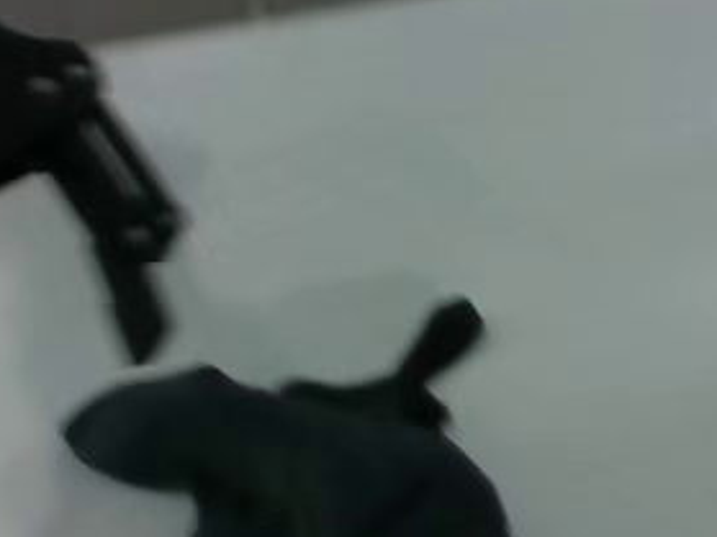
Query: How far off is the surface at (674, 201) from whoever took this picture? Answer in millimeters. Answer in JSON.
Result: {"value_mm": 567}
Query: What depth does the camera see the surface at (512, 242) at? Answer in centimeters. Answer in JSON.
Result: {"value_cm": 55.4}
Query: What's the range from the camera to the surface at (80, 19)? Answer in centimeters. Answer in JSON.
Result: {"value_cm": 190.6}
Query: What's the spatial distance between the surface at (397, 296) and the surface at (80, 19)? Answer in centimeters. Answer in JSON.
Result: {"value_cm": 144.7}
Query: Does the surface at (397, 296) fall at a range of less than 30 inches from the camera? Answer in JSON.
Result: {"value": true}
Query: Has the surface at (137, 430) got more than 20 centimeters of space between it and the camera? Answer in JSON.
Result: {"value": true}
